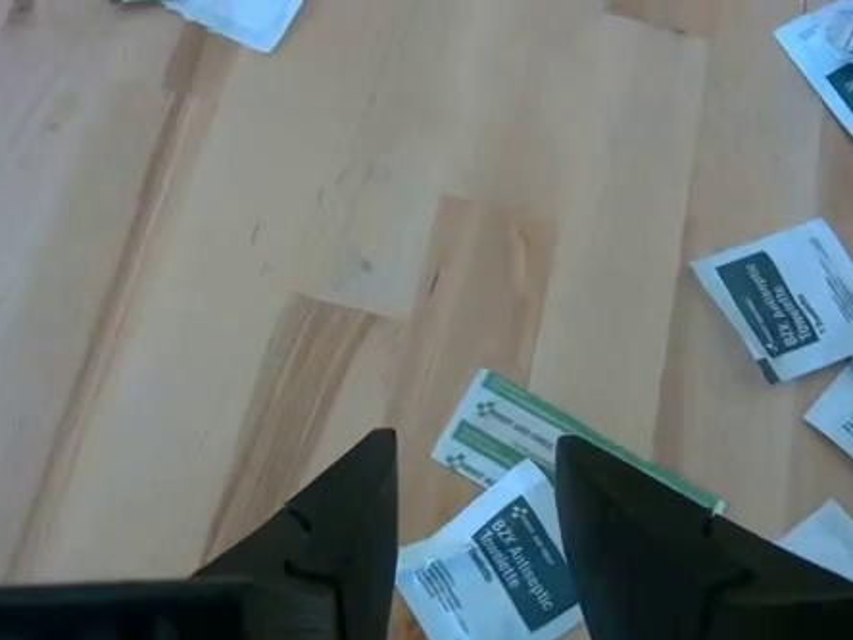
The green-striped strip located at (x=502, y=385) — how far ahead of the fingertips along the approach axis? about 9.3 centimetres
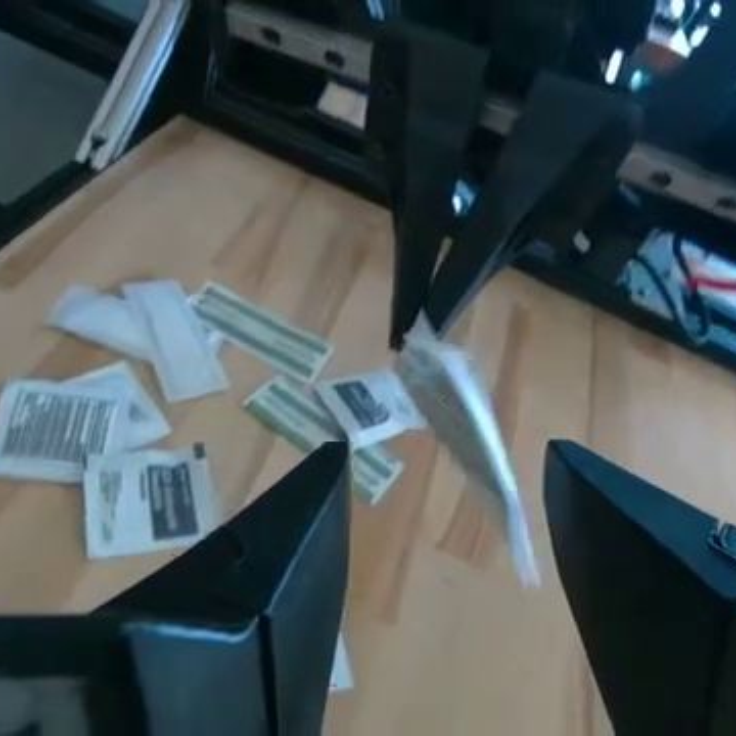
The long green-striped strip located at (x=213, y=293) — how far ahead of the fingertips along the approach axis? about 29.9 centimetres
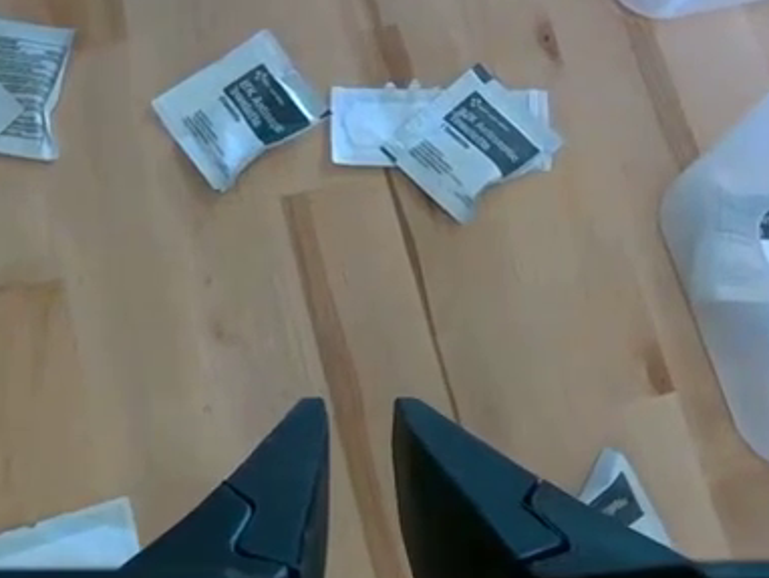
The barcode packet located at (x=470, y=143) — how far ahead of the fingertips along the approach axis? about 17.3 centimetres
